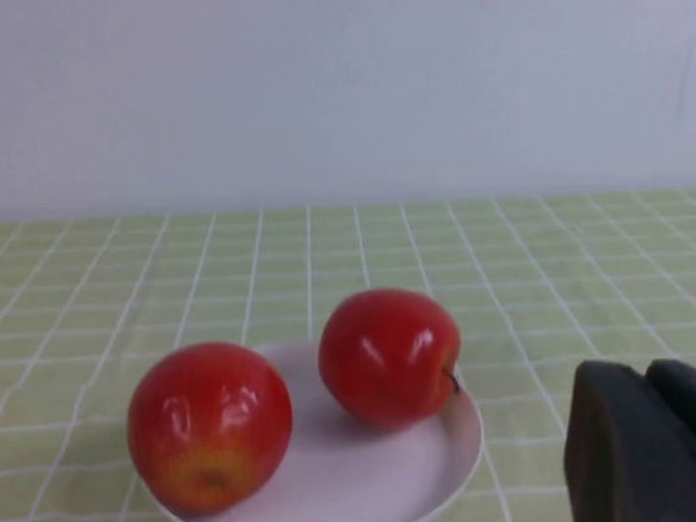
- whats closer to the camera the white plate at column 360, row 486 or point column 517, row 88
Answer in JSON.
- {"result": "white plate at column 360, row 486"}
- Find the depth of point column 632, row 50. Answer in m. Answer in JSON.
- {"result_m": 0.726}
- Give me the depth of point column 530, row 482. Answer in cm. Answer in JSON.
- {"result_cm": 40.4}
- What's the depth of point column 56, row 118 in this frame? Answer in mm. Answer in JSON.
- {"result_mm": 719}
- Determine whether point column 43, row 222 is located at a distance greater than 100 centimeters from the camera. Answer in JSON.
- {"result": false}
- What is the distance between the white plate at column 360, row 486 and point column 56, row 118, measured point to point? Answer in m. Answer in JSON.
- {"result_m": 0.497}
